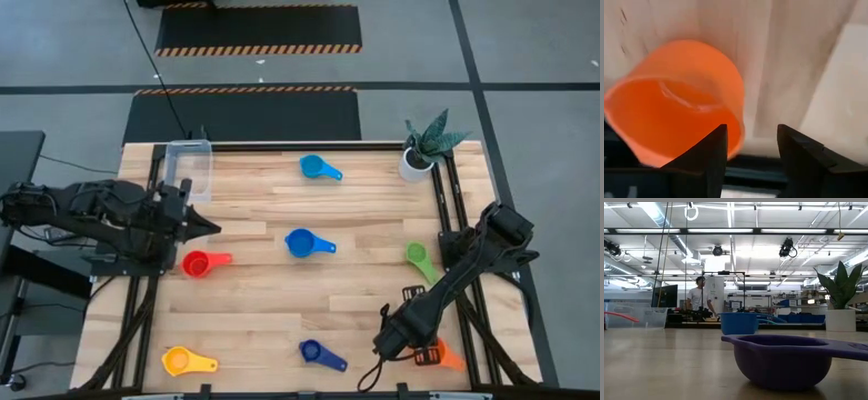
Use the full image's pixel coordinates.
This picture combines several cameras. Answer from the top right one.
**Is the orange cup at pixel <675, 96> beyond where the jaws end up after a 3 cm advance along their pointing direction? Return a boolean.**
True

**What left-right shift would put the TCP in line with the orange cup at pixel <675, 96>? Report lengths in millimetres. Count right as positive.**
-64

